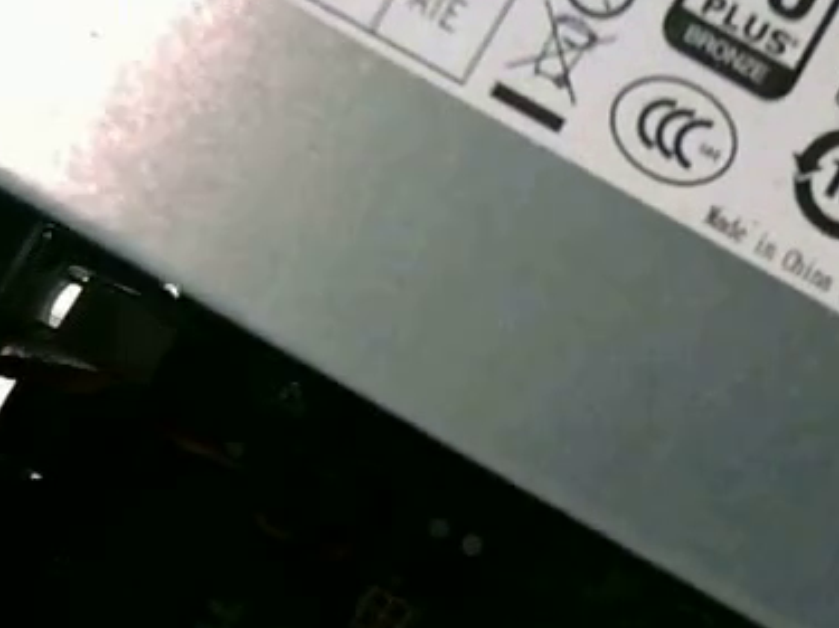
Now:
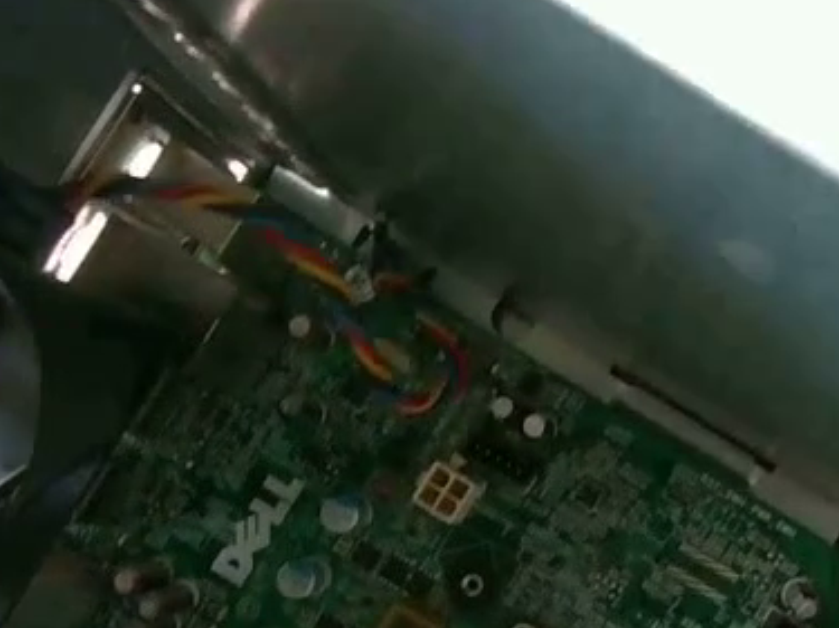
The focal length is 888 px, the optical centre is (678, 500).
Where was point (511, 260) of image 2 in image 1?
hidden
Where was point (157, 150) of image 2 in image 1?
[74, 291]
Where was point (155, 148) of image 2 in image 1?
[72, 289]
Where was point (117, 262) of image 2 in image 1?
[35, 408]
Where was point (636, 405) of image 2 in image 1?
hidden
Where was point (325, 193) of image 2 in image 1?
hidden
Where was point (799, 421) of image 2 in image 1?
hidden
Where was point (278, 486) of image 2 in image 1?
[219, 609]
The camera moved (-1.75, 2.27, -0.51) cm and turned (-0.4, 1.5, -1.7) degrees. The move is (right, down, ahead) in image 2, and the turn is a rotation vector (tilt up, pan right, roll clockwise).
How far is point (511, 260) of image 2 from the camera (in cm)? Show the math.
Match in image 1: hidden, so can't triangulate
Estimated depth ≈ 15.5 cm
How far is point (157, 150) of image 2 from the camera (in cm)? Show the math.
Match in image 1: (74, 291)
Lens distortion: too large to triangulate
Estimated depth ≈ 16.6 cm
